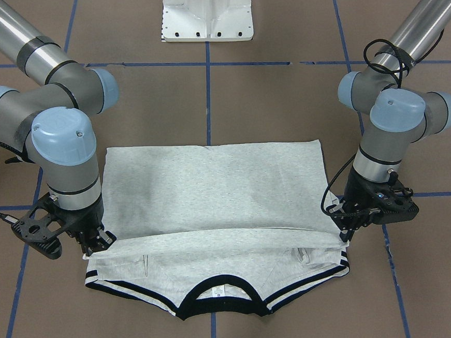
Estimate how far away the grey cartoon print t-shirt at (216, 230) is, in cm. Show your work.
True size ≈ 38.6 cm
Edge pixels: (212, 144), (219, 316)
Size in the image = √((219 − 212)² + (316 − 144)²) = 172 px
Focal length ≈ 360 px
Depth = focal length × true size / size in the image = 360 × 38.6 / 172 = 80.8 cm
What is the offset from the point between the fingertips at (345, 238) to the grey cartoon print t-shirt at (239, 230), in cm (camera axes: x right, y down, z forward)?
-22.6, -1.7, -0.3
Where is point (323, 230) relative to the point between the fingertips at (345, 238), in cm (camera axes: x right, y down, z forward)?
-4.3, -1.3, 1.6
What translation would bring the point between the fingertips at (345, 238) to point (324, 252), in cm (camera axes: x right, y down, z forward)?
-4.3, 3.3, 0.7
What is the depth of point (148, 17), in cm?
106.3
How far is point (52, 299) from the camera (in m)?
0.732
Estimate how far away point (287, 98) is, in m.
0.964
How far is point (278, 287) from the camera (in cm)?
75.6
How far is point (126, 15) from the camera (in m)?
1.062
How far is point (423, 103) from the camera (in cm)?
56.2
